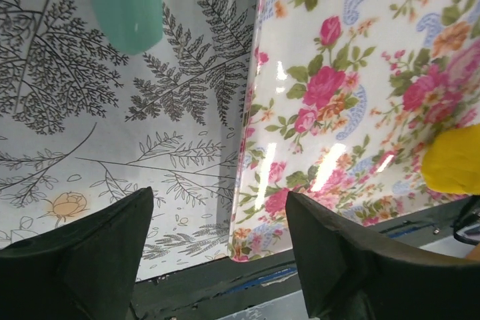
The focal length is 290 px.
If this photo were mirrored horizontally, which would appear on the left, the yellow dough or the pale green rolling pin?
The yellow dough

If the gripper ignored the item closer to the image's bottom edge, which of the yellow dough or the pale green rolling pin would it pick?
The pale green rolling pin

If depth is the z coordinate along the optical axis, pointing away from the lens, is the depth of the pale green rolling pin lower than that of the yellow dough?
Yes

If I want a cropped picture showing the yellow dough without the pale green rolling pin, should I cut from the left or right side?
Left

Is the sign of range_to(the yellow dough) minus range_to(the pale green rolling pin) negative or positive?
Positive

